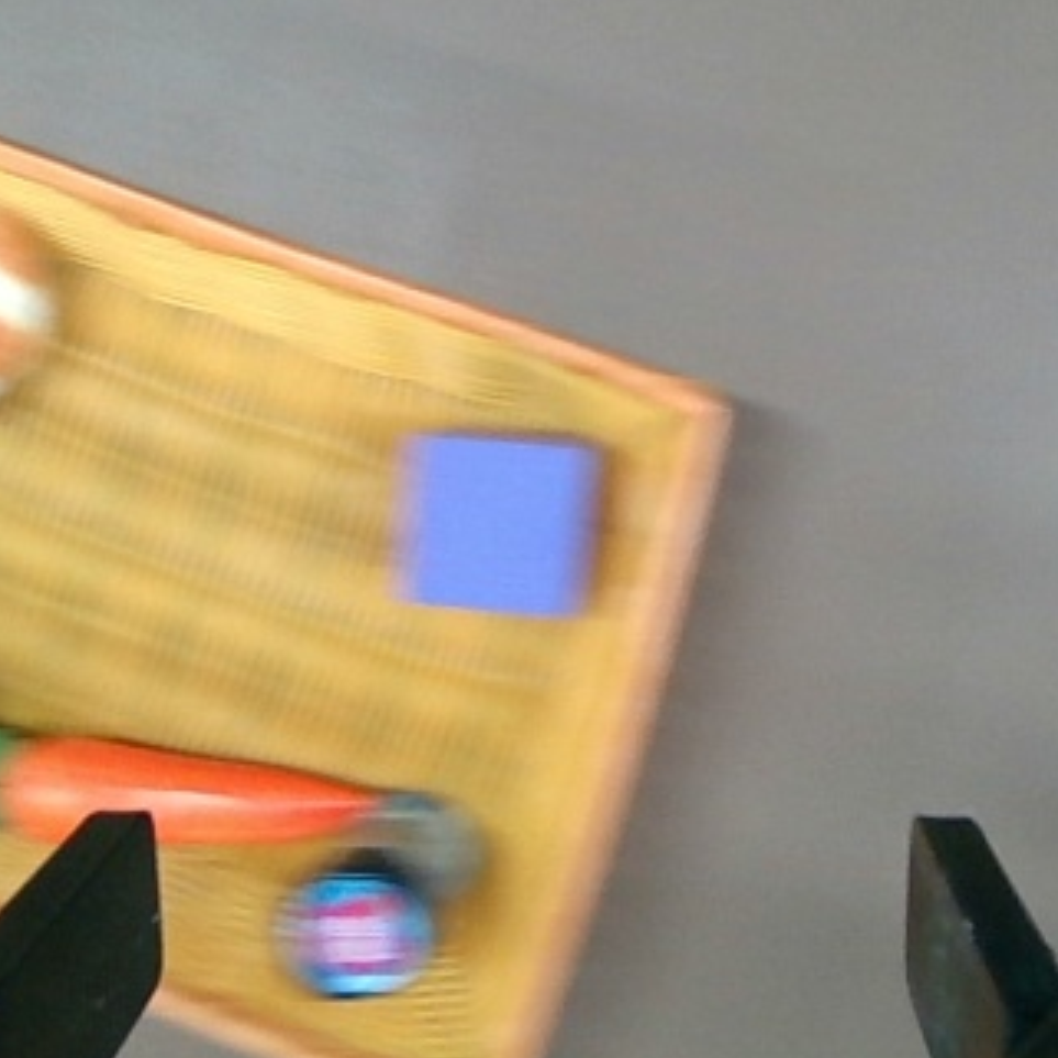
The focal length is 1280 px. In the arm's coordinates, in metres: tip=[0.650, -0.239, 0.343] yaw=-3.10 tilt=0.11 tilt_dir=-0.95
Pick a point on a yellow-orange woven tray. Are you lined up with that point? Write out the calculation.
Yellow-orange woven tray: at (654, 594)
Spot straight below the gripper: (634, 585)
Offset right in the image: about 0.007 m
Offset up in the image: about -0.002 m
Image right, in the arm's axes = (cos(yaw), sin(yaw)) = (cos(-3.10), sin(-3.10)) = (-0.999, -0.042)
Image up, in the arm's axes = (-sin(yaw), cos(yaw)) = (0.042, -0.999)
Move = offset right * image right + offset up * image up = 0.007 * (-0.999, -0.042) + (-0.002) * (0.042, -0.999) = (-0.007, 0.002) m
Goal = tip + move = (0.650, -0.239) + (-0.007, 0.002) = (0.643, -0.237) m
Distance to move = sqrt((-0.007)^2 + 0.002^2) = 0.007 m
Lined up (within 0.02 m)? 0.007 < 0.02, so yes
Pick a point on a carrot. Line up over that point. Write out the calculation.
Carrot: at (176, 786)
Spot straight below the gripper: (634, 585)
Offset right in the image: about -0.183 m
Offset up in the image: about -0.082 m
Image right, in the arm's axes = (cos(yaw), sin(yaw)) = (cos(-3.10), sin(-3.10)) = (-0.999, -0.042)
Image up, in the arm's axes = (-sin(yaw), cos(yaw)) = (0.042, -0.999)
Move = offset right * image right + offset up * image up = -0.183 * (-0.999, -0.042) + (-0.082) * (0.042, -0.999) = (0.179, 0.090) m
Goal = tip + move = (0.650, -0.239) + (0.179, 0.090) = (0.829, -0.149) m
Distance to move = sqrt(0.179^2 + 0.090^2) = 0.200 m
Lined up to begin with (within 0.02 m)? 0.200 >= 0.02, so no
